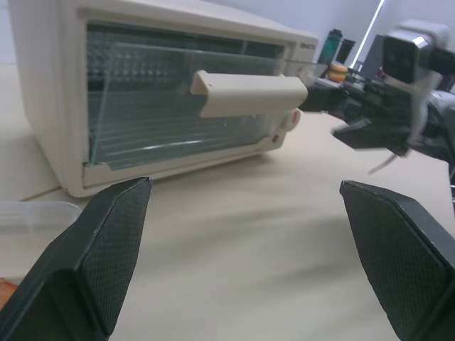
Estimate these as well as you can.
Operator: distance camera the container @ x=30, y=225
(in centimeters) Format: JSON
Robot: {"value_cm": 22.7}
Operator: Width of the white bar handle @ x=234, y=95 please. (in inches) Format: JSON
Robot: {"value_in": 1.4}
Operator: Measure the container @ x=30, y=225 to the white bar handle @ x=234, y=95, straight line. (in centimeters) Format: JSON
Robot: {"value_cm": 20.0}
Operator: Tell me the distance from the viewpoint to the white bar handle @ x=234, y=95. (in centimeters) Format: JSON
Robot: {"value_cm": 23.4}
